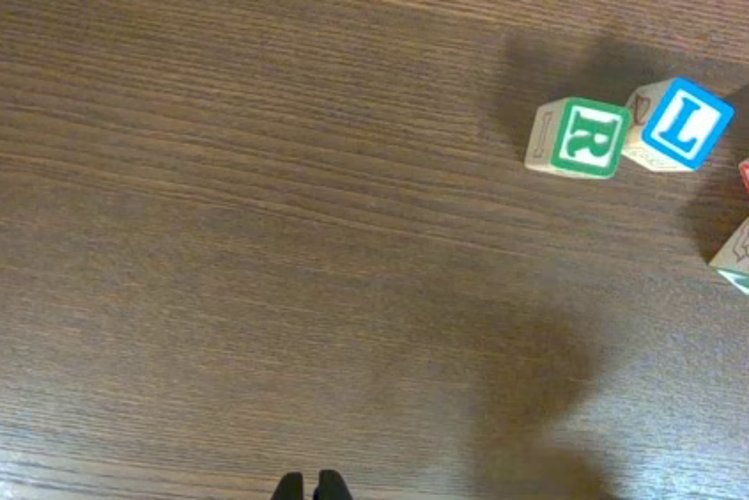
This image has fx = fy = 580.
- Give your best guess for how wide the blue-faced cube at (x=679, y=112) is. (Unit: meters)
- 0.04 m.
